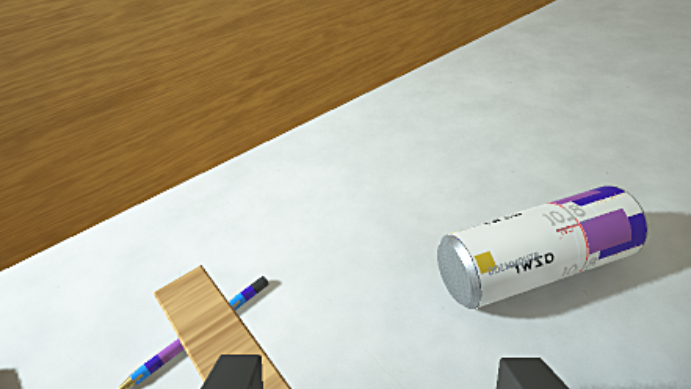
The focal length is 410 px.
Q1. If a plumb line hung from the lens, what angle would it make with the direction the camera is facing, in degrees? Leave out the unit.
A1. 49

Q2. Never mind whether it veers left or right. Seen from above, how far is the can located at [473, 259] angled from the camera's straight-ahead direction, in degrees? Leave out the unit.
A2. 75

